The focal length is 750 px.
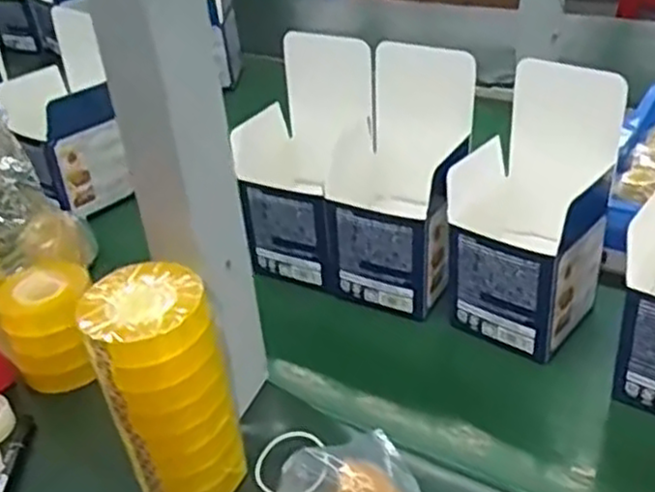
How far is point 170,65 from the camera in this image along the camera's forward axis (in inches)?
13.71

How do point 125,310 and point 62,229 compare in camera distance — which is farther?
point 62,229

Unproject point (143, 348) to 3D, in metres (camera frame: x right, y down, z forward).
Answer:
(-0.088, 0.049, 0.364)

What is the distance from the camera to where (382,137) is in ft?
1.924

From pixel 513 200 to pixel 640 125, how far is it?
0.206 m

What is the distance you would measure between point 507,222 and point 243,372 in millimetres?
236

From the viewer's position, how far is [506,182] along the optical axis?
1.803ft

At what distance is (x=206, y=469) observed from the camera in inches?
16.60

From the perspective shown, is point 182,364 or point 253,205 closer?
point 182,364

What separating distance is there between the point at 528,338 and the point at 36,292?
1.114 feet

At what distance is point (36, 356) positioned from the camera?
0.506m

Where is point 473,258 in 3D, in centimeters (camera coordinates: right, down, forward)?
(10.0, 0.8, 51.1)

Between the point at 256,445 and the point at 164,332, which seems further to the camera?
the point at 256,445

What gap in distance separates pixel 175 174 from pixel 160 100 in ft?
0.137

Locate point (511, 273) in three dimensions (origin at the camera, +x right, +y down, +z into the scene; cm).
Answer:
(12.2, 1.8, 49.7)

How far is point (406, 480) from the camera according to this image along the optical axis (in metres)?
0.425

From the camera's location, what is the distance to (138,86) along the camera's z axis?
35.5 centimetres

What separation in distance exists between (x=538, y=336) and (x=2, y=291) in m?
0.362

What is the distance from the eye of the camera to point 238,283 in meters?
0.433

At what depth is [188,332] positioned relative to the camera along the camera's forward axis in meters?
0.371

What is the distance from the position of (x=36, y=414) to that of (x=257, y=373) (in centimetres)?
15.3

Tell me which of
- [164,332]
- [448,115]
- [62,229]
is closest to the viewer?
[164,332]

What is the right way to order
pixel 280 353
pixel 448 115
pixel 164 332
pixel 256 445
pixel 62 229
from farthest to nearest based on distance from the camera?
pixel 280 353 → pixel 62 229 → pixel 448 115 → pixel 256 445 → pixel 164 332
